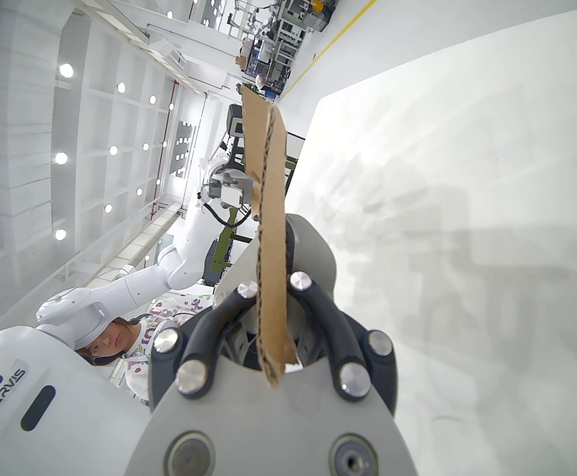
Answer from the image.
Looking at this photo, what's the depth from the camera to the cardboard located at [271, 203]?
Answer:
88 millimetres
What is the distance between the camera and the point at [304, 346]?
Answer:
82 millimetres
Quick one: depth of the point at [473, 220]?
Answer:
163 millimetres
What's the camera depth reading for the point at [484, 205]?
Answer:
157 millimetres
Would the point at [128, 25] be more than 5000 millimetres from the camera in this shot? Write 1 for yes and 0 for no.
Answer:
0
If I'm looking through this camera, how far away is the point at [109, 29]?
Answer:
3023 millimetres
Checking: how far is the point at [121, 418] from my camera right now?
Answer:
347 millimetres
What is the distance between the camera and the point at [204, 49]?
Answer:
3756 millimetres
